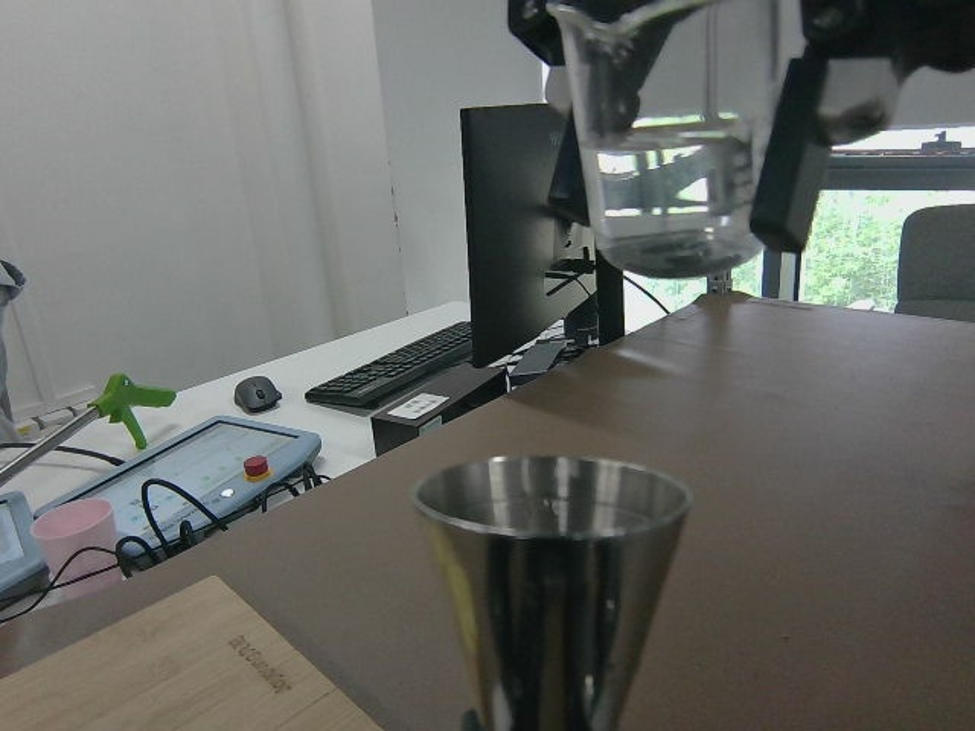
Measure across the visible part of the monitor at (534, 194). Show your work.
Real span ≈ 31.3 cm
Edges: (530, 104), (542, 330)
Apparent span = sqrt((542 - 530)^2 + (330 - 104)^2) = 226 px
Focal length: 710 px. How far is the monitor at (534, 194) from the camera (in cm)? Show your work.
Depth = focal length * real span / apparent span = 710 * 31.3 / 226 = 98.3 cm
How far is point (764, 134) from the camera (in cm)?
23.6
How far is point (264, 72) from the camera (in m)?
2.275
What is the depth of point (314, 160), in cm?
242.5
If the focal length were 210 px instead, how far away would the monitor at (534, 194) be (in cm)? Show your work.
Depth = focal length * real span / apparent span = 210 * 31.3 / 226 = 29.1 cm
